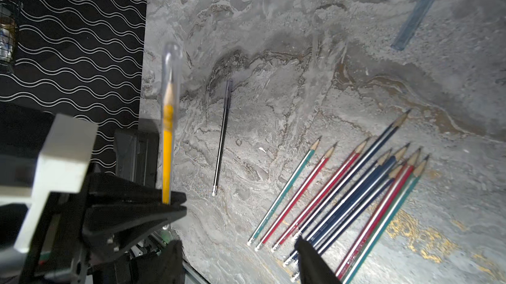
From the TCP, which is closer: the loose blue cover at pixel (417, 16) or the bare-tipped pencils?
the bare-tipped pencils
